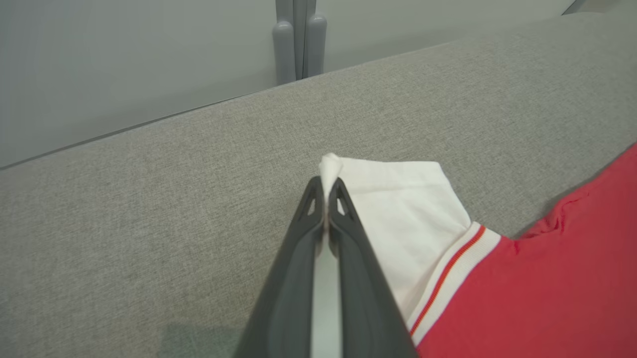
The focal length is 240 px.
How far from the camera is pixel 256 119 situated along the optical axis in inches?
7.96

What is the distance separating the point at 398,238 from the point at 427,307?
4.1 centimetres

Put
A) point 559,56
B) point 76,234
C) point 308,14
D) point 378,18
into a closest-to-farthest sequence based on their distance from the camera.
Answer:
point 76,234, point 559,56, point 308,14, point 378,18

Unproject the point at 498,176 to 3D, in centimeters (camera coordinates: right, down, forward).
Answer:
(14.3, 0.5, 19.0)

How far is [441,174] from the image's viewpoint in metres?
0.175

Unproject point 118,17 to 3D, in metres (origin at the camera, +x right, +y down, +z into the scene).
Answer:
(-0.280, -0.214, 0.320)

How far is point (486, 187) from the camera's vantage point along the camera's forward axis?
0.606 feet

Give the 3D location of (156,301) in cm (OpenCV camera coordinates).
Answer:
(-9.5, 7.6, 13.5)

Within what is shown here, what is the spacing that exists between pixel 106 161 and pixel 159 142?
0.132 feet

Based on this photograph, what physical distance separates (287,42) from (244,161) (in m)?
0.370

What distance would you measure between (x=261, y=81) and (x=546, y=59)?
468 mm

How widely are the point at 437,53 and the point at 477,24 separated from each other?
1.841 ft

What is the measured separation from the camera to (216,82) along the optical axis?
0.479 metres

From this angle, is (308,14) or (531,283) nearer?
(531,283)

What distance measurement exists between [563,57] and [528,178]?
0.707ft

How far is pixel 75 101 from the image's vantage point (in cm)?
39.0

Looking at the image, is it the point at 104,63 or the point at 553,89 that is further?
the point at 104,63

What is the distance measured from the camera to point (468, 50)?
273mm

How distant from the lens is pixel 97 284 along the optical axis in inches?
5.38

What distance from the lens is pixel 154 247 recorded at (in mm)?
148

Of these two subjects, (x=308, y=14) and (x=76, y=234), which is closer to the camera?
(x=76, y=234)

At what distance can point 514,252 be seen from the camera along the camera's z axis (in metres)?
0.158

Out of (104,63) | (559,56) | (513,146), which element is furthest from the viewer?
(104,63)
